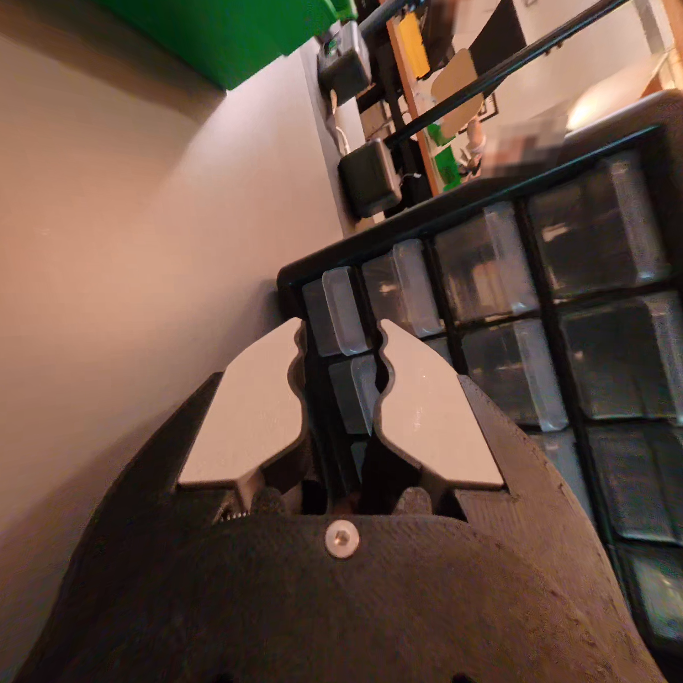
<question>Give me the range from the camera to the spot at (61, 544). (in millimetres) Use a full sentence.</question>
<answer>The distance from the camera to the spot at (61, 544) is 93 mm.</answer>
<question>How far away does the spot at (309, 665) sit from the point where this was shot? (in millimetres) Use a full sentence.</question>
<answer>From the look of it, the spot at (309, 665) is 38 mm from the camera.</answer>
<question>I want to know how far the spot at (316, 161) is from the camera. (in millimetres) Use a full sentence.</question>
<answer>The scene depth at the spot at (316, 161) is 324 mm.</answer>
